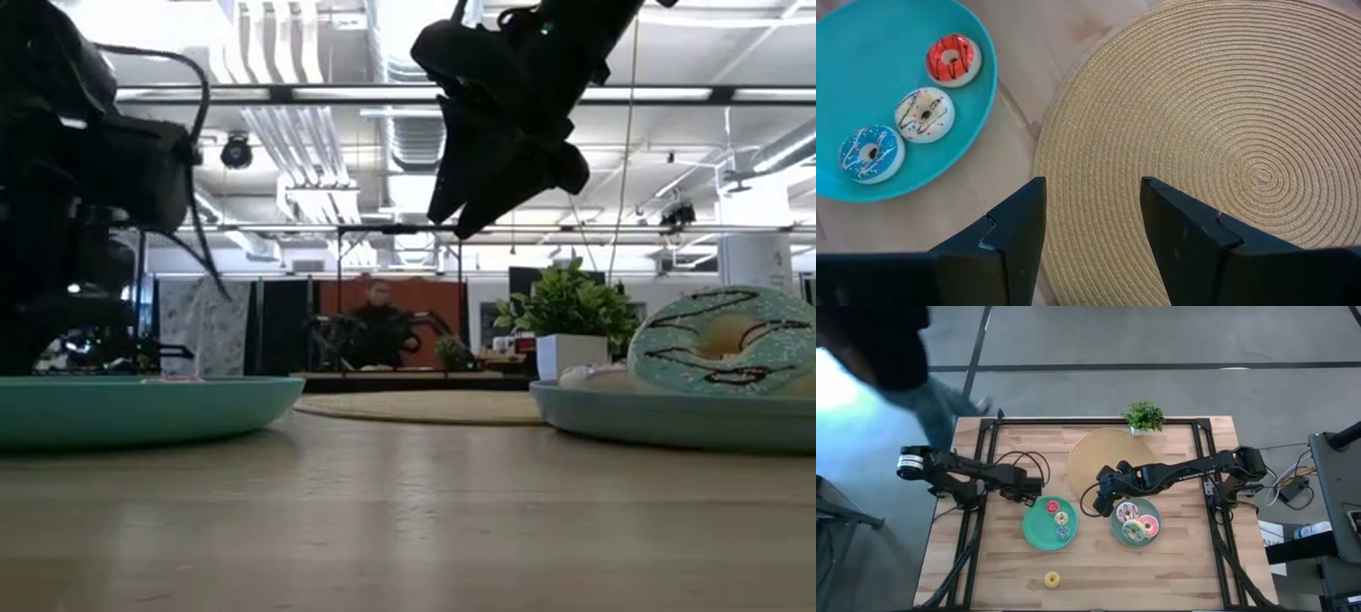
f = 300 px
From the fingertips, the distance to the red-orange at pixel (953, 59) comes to 20.6 cm.
